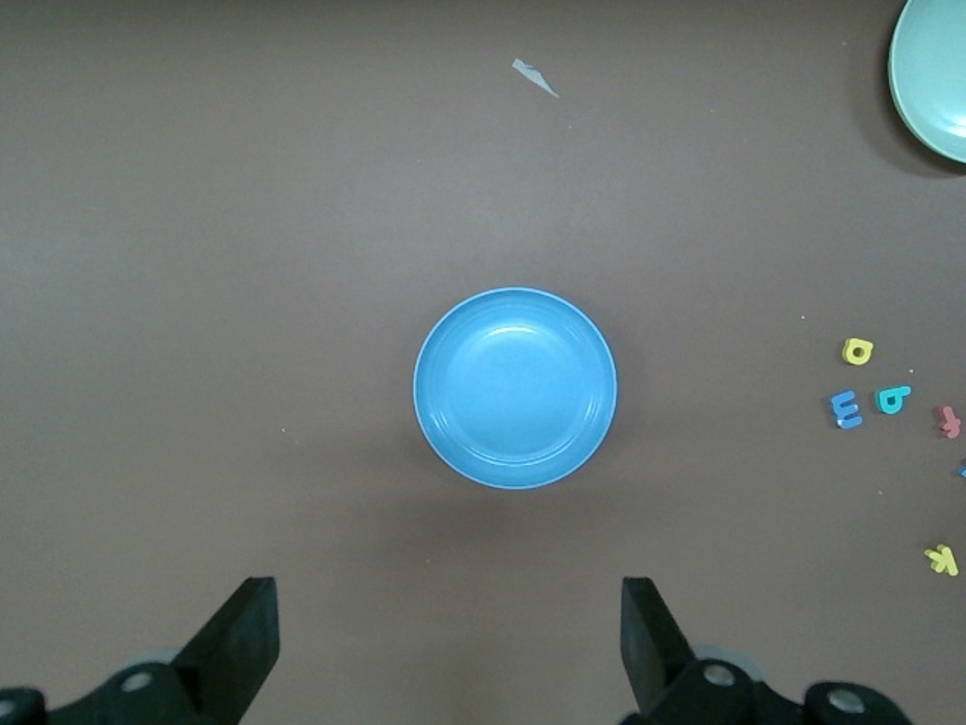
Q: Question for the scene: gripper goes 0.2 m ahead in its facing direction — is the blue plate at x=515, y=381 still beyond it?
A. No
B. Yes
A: B.
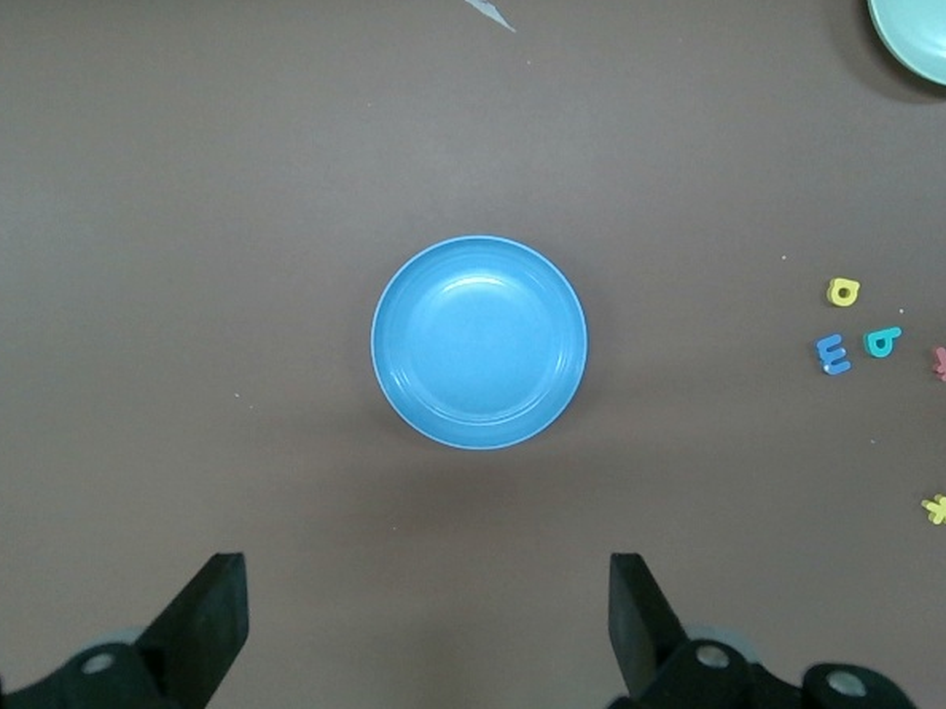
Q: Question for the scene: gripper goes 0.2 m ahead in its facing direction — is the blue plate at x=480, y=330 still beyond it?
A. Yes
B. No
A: A.
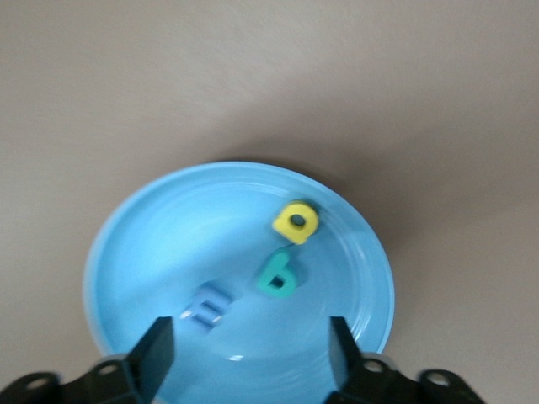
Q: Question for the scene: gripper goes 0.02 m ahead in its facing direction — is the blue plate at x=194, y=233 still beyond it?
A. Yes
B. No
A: A.
